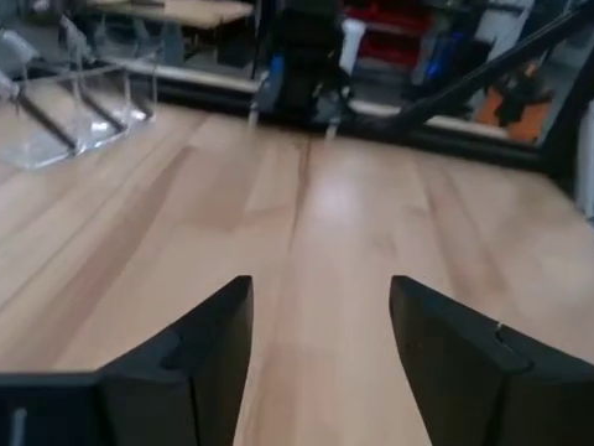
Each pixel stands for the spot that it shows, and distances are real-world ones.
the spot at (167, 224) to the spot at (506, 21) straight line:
362.0 cm.
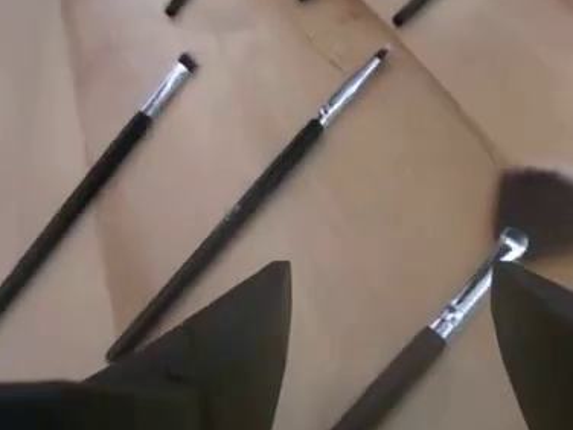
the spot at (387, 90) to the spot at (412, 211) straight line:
5.8 cm.
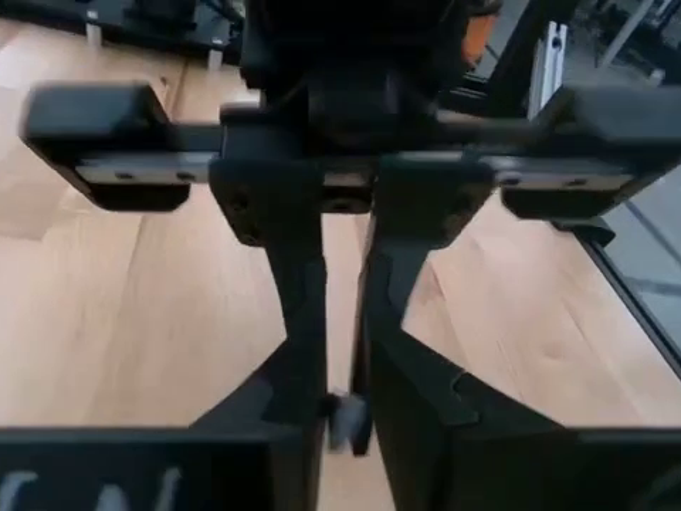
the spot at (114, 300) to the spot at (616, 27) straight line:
476.1 cm.
